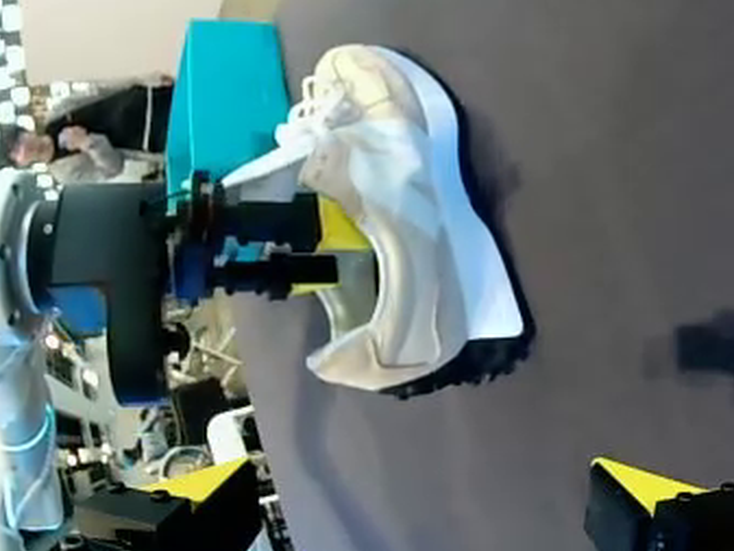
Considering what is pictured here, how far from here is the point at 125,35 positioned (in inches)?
169.20

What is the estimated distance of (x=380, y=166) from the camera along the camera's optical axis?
27.1 cm

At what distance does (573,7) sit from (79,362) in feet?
26.235

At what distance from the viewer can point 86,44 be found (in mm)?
4117

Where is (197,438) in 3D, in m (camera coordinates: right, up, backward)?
(-1.168, -1.070, -2.799)

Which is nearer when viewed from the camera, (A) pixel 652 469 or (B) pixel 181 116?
(A) pixel 652 469

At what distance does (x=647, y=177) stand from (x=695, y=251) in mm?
43

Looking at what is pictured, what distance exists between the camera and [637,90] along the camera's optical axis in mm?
184

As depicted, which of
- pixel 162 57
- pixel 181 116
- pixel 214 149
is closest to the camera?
pixel 214 149

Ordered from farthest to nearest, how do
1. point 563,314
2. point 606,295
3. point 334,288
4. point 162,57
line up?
1. point 162,57
2. point 334,288
3. point 563,314
4. point 606,295

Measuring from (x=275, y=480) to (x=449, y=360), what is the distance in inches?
31.17

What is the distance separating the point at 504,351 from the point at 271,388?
61.0cm

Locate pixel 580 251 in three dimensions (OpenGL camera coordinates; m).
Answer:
(0.114, 0.014, -0.228)

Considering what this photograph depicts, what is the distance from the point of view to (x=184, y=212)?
0.212 metres

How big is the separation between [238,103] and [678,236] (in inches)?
21.31

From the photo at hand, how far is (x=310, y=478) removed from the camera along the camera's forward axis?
0.690 metres

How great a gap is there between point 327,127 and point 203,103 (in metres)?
0.346

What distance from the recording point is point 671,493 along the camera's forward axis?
7.5 centimetres

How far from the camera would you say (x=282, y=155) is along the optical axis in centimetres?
26.6

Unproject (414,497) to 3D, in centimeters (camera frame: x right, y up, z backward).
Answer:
(4.2, -21.5, -40.6)

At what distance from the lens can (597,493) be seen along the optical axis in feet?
0.304

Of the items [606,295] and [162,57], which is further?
[162,57]
